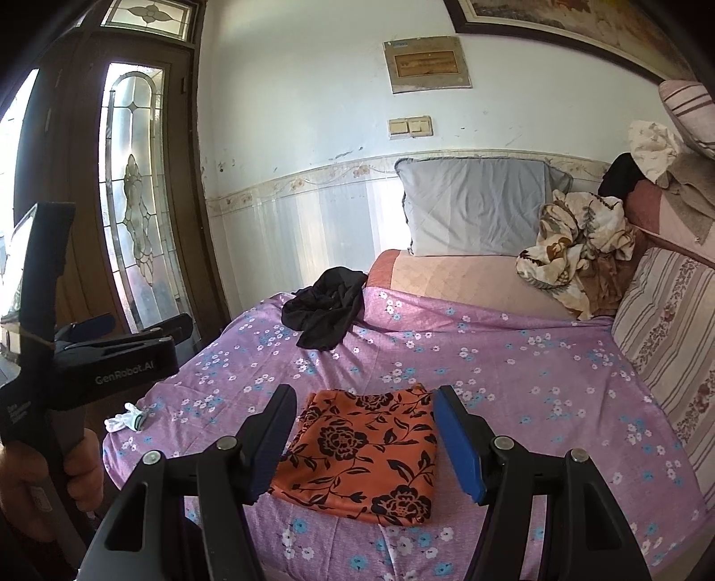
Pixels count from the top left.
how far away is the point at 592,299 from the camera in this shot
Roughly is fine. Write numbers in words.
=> Sixty-five centimetres.
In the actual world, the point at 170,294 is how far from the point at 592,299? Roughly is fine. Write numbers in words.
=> One hundred sixty-six centimetres.
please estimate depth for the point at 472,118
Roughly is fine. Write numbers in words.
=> Eighty centimetres.
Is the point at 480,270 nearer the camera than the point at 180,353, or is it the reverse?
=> The point at 480,270.
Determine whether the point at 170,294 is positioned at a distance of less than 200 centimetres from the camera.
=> Yes.
